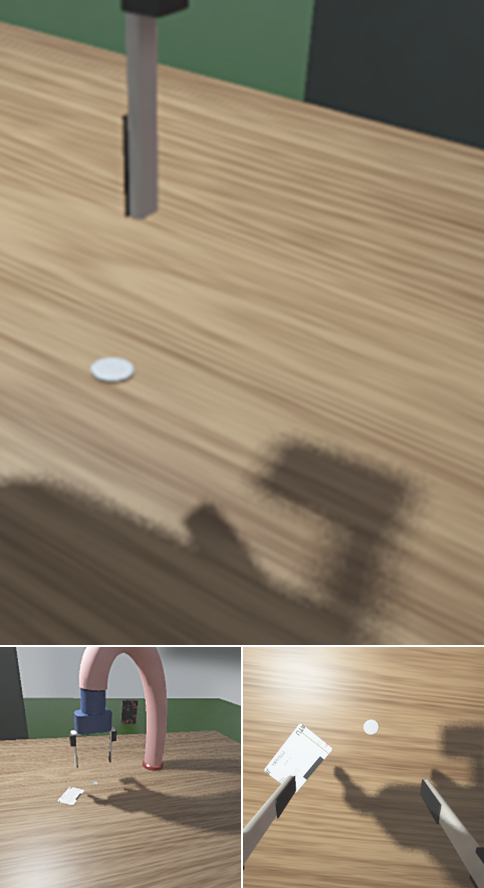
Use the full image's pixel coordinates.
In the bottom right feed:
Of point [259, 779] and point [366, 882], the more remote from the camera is point [366, 882].
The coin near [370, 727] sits 25.6 cm from the camera.
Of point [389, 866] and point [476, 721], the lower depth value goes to point [476, 721].
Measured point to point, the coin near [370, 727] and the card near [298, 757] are 10.5 cm apart.
